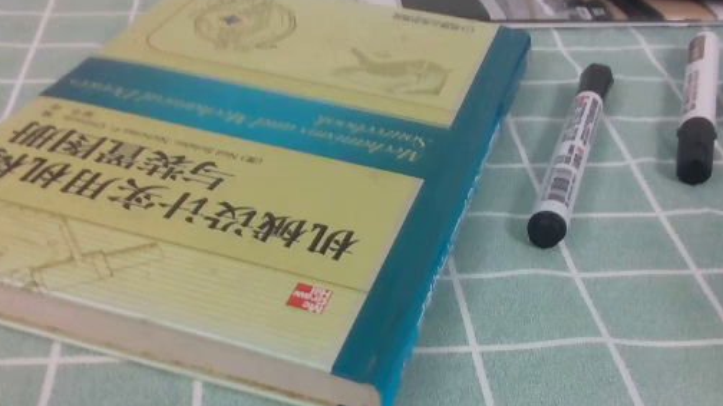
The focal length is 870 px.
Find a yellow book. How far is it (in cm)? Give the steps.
Pixel: (200, 187)
Edge pixels: (19, 112), (456, 230)
Apparent size = sqrt((456 - 19)^2 + (230 - 112)^2) = 453 px
Physical size: about 18.9 cm
Depth = focal length * physical size / apparent size = 870 * 18.9 / 453 = 36.3 cm
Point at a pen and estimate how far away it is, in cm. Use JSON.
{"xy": [570, 154], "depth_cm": 38.5}
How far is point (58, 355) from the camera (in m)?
0.296
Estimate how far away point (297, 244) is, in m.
0.310
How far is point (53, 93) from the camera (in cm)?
37.9
